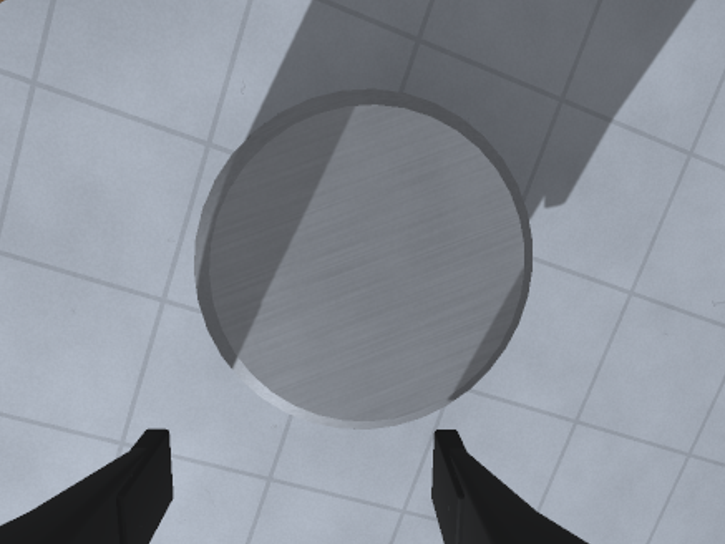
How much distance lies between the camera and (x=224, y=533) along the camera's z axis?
18.0 cm

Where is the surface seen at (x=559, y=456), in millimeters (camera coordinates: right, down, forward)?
(68, 64, 194)

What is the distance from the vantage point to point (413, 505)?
18.9 centimetres

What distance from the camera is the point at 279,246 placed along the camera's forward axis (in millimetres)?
134

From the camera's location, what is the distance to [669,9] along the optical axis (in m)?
0.176

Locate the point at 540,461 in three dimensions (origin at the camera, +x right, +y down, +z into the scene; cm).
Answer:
(6.1, 6.5, 19.3)

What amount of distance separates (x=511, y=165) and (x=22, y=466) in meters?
0.173

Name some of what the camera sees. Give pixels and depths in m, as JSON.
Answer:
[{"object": "can", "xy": [364, 259], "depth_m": 0.138}]

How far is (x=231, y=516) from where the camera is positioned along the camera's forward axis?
0.589 feet

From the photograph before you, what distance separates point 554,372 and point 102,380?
14.3cm

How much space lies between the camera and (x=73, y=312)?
163mm

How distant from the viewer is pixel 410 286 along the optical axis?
0.140 meters

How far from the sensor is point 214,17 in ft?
0.516
